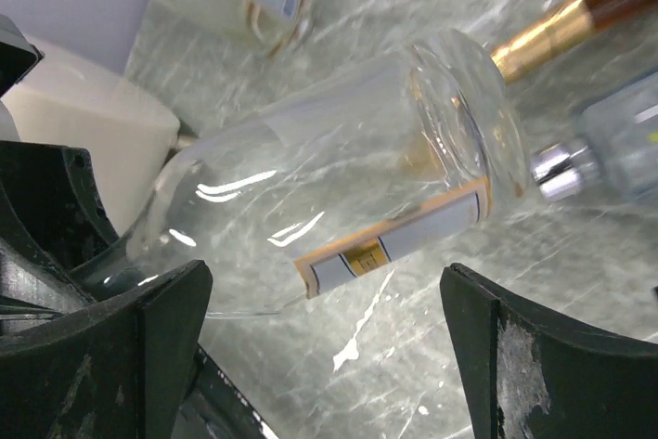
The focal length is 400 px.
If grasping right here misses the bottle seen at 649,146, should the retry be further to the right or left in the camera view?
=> right
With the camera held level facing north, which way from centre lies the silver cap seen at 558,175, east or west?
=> east
